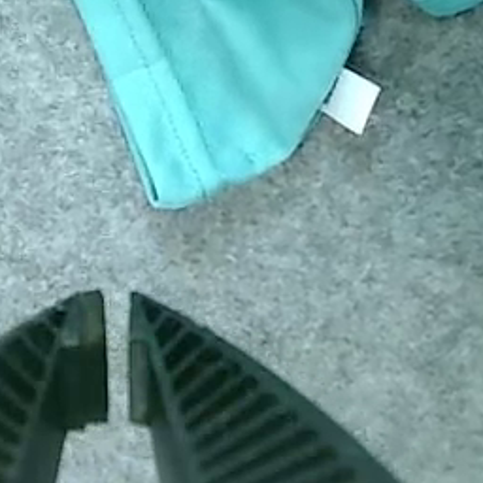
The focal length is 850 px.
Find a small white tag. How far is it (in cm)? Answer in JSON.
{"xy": [353, 95], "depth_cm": 22.2}
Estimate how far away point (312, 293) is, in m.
0.245
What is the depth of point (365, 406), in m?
0.247
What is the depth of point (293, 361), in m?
0.249
